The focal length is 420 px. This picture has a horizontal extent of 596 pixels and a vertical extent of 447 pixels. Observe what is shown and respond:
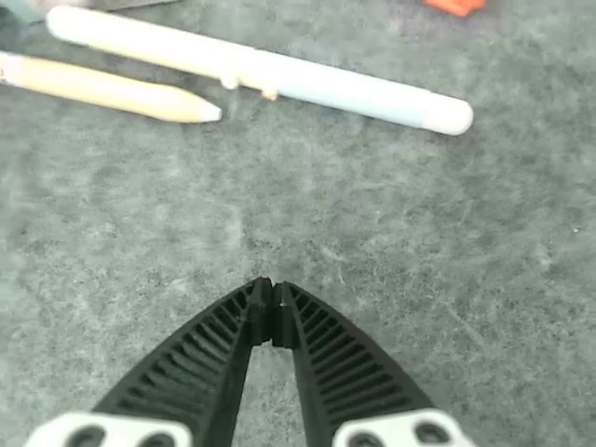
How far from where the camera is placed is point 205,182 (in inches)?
5.66

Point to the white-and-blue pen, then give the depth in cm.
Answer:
(261, 70), 13.7 cm

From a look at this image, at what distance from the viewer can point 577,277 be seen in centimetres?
13.4

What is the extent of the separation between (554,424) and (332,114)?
0.121m

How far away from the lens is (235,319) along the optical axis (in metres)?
0.110

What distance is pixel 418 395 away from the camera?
0.276ft

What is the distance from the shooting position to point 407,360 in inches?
5.27

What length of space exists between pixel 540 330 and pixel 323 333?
0.242ft

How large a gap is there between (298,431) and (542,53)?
150mm

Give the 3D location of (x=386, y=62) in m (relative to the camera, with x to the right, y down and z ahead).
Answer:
(0.028, -0.056, 0.147)

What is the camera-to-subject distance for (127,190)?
0.474 feet

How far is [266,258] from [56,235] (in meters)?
0.072

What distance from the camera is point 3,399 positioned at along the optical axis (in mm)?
137

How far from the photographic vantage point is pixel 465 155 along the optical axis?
14.1 centimetres

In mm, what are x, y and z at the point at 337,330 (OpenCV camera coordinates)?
(8, 27, 108)
